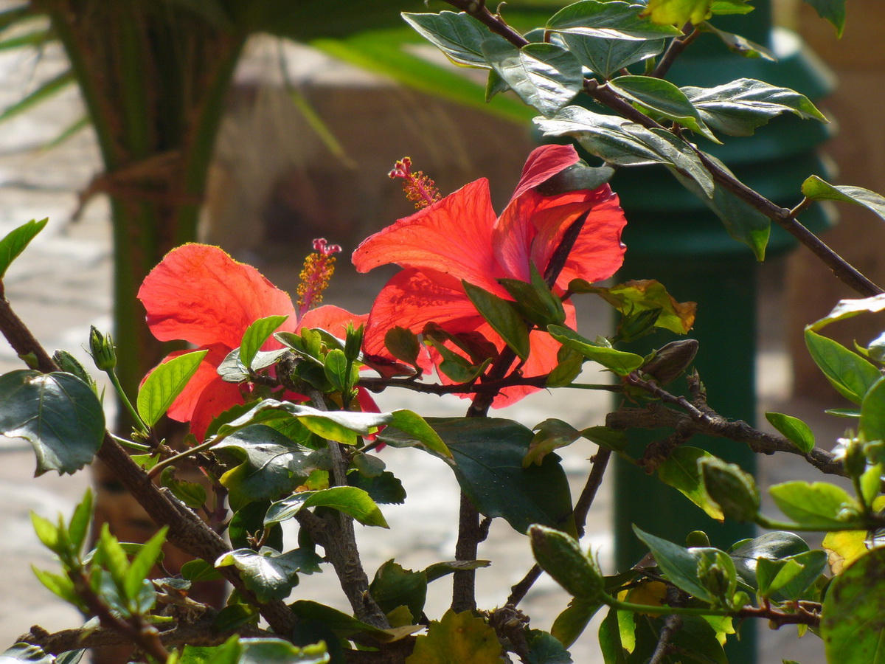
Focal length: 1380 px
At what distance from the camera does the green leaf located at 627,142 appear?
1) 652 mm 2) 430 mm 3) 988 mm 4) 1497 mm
2)
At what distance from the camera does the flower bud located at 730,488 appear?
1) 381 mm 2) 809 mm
1)
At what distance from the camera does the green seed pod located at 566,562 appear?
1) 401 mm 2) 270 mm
1)
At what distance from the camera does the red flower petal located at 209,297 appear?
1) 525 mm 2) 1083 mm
1)
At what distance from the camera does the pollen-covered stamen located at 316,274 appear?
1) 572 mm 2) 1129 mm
1)
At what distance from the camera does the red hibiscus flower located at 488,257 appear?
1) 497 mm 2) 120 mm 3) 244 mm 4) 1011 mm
1)
